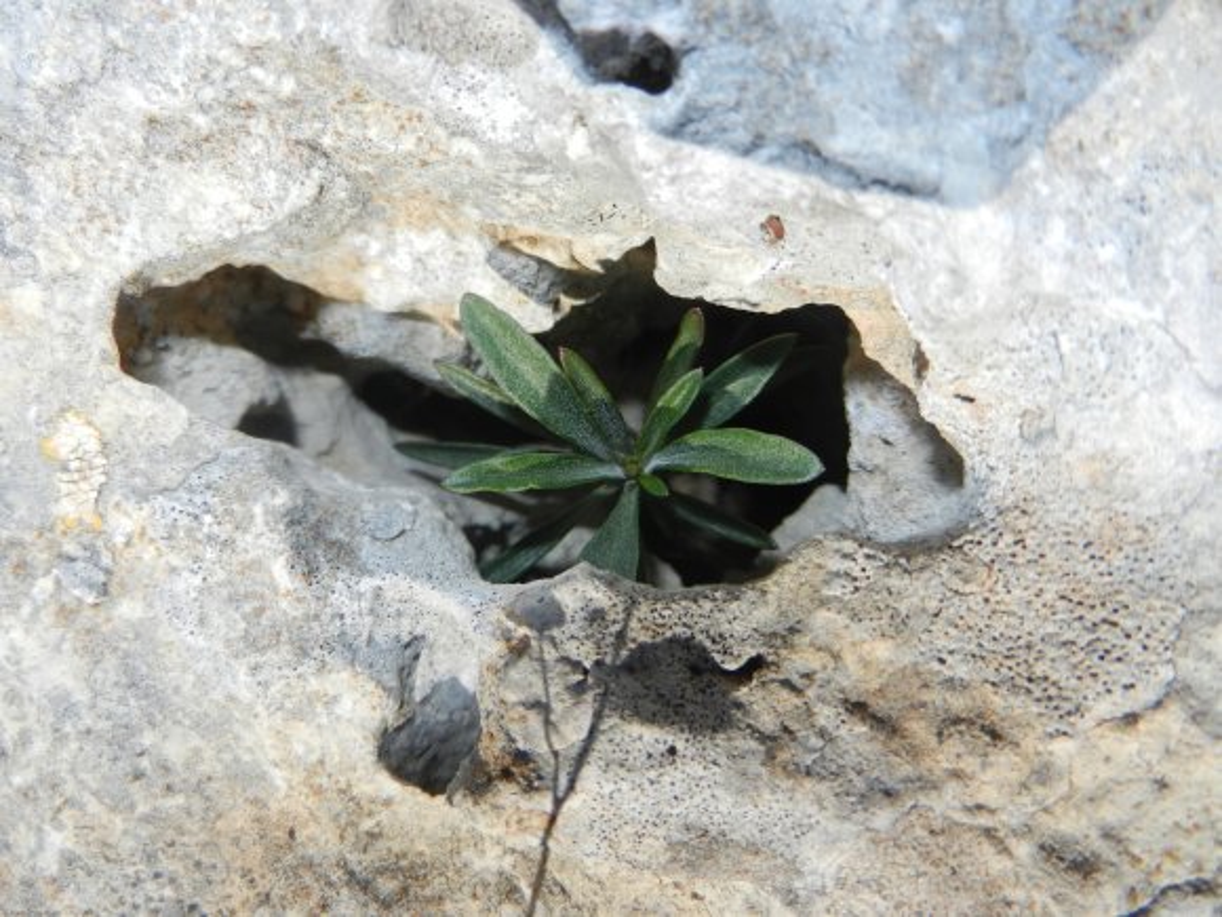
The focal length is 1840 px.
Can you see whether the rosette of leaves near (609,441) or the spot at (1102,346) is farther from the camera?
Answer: the rosette of leaves near (609,441)
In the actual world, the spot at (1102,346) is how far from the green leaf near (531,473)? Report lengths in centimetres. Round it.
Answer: approximately 9 centimeters
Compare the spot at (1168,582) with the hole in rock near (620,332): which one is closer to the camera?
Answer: the spot at (1168,582)
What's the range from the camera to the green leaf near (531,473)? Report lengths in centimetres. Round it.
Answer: approximately 27 centimeters
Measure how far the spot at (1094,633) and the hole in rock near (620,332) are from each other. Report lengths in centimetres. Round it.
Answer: approximately 10 centimeters
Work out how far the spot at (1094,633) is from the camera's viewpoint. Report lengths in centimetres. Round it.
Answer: approximately 23 centimeters
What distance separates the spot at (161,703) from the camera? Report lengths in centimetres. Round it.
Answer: approximately 25 centimeters
